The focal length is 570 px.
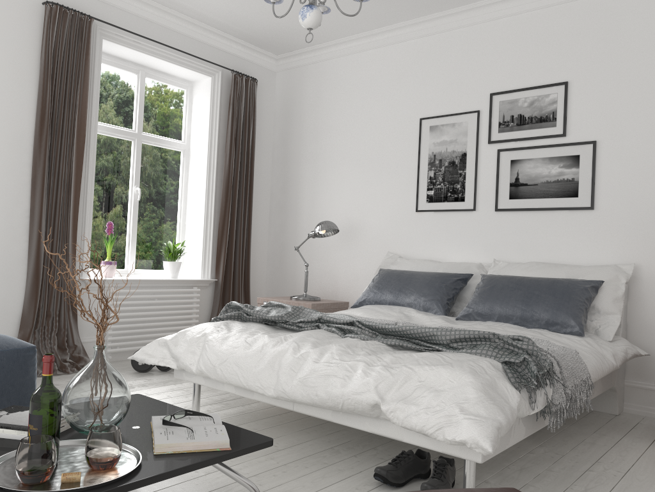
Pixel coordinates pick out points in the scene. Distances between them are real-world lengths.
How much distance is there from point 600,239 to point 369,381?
8.13ft

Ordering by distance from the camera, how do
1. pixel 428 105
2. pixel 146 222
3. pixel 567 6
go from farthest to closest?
pixel 146 222 > pixel 428 105 > pixel 567 6

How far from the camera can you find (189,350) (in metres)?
3.06

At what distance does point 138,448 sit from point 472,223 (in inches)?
134

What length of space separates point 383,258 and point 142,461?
12.0ft

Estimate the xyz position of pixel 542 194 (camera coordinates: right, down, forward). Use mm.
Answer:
(1599, -382, 4214)

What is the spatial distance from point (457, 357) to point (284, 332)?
1.02 metres

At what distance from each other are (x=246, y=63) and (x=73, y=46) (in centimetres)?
186

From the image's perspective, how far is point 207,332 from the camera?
3.10 meters

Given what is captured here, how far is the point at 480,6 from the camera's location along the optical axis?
454cm

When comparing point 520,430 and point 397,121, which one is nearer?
point 520,430

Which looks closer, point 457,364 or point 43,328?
point 457,364

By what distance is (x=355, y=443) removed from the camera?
9.39 feet

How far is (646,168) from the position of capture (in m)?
3.79

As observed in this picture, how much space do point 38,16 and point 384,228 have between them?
3.18m

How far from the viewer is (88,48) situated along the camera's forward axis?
4.37m

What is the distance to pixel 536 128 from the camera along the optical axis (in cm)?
426

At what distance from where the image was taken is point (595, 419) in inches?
140

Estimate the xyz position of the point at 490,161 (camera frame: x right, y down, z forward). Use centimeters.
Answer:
(129, -67, 449)

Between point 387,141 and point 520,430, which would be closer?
point 520,430

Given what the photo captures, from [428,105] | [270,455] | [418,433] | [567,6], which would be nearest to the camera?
[418,433]

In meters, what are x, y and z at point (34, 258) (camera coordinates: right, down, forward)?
(-2.12, 0.09, 4.11)

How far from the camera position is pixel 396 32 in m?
5.08
